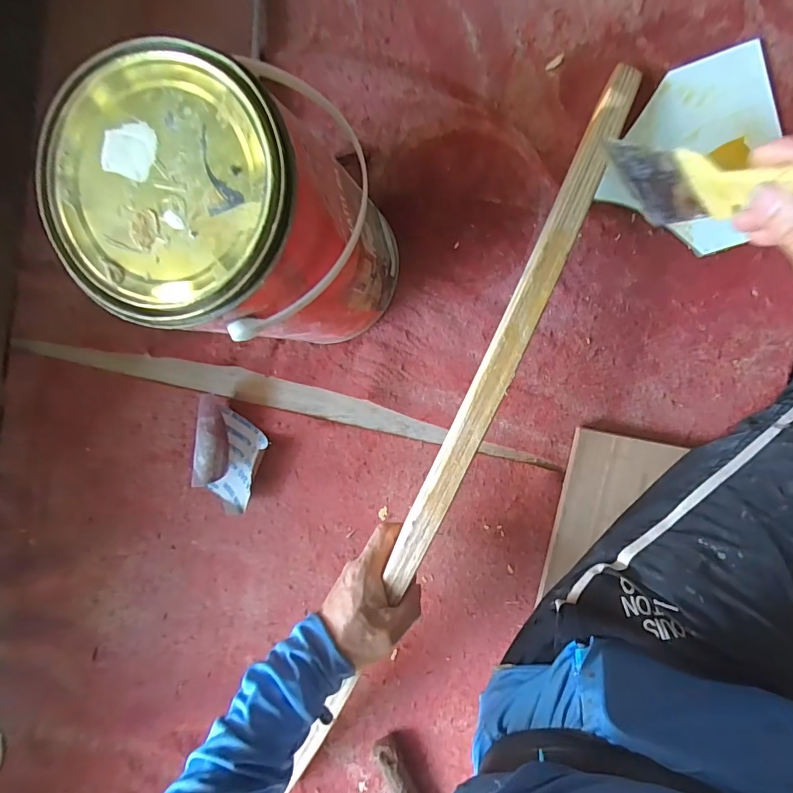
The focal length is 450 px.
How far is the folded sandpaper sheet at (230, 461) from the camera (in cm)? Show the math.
Edges: (225, 400), (225, 509)
True size ≈ 12.7 cm
Size in pixels = 509 - 400 = 109 px
Distance = focal length · true size / size in pixels = 450 · 12.7 / 109 = 52.4 cm
